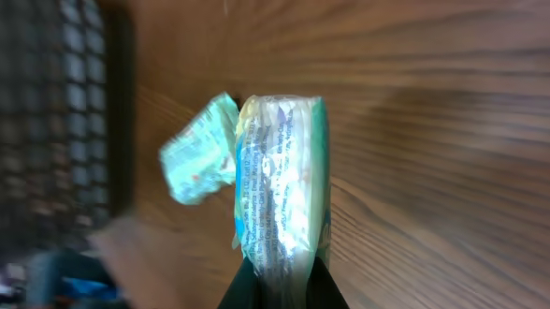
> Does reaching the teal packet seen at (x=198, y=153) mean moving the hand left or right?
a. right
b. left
b. left
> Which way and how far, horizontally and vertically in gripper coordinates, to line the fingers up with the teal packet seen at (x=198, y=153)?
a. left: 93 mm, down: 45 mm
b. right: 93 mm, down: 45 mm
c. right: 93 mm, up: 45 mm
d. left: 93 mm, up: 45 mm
a. left: 93 mm, down: 45 mm
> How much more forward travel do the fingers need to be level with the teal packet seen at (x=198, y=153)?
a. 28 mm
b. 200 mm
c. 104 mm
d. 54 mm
b. 200 mm
